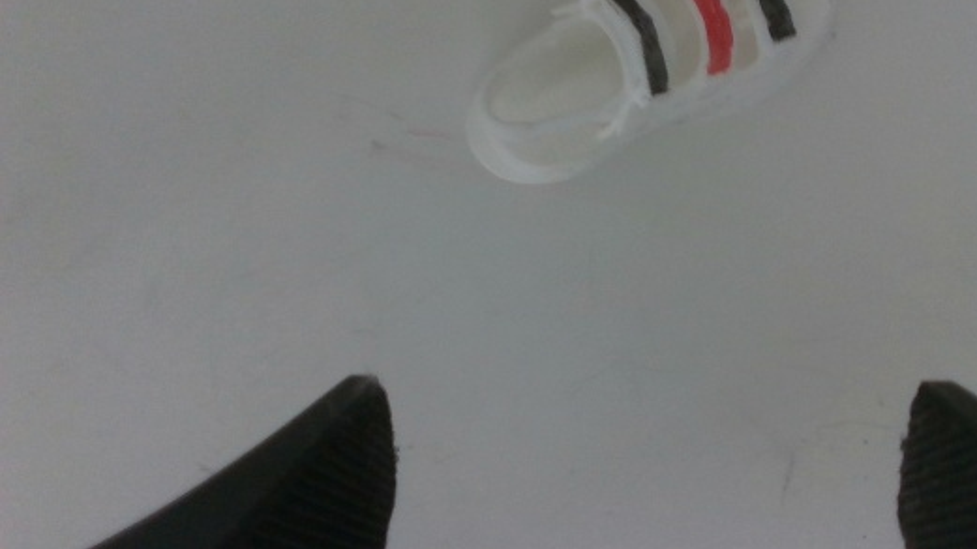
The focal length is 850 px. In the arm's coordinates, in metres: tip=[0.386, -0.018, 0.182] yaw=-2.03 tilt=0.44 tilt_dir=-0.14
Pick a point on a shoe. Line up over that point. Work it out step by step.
Shoe: pixel (646, 45)
Going straight down, the gripper lands at: (694, 336)
Gap right in the image ≈ -0.012 m
Gap up in the image ≈ 0.088 m
Image right, in the arm's axes = (cos(yaw), sin(yaw)) = (cos(-2.03), sin(-2.03)) = (-0.443, -0.896)
Image up, in the arm's axes = (-sin(yaw), cos(yaw)) = (0.896, -0.443)
Move = gap right × image right + gap up × image up = -0.012 × (-0.443, -0.896) + 0.088 × (0.896, -0.443) = (0.084, -0.028) m
Target = tip + move = (0.386, -0.018) + (0.084, -0.028) = (0.470, -0.046) m
Length of the move = √(0.084² + (-0.028)²) = 0.089 m
Already lined up (within 0.02 m)? 0.089 ≥ 0.02, so no
